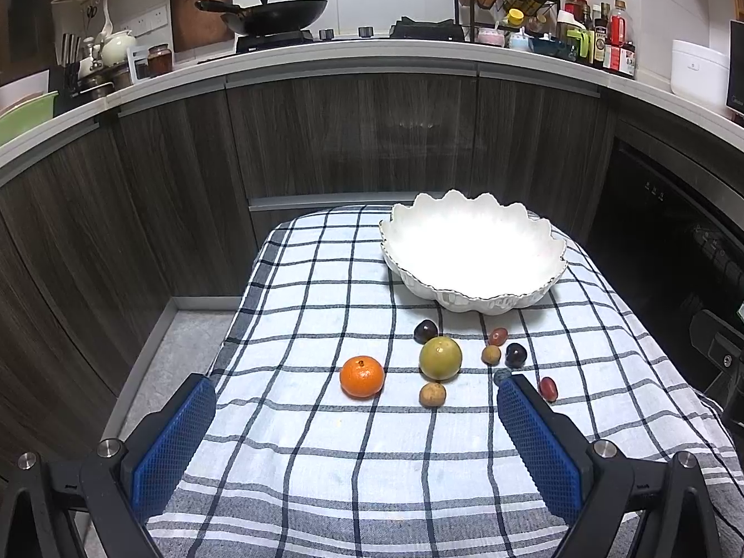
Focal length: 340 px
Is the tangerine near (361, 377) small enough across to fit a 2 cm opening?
no
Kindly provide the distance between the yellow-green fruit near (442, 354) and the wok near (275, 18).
94.0 cm
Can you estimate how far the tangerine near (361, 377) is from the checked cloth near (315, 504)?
13.8 cm
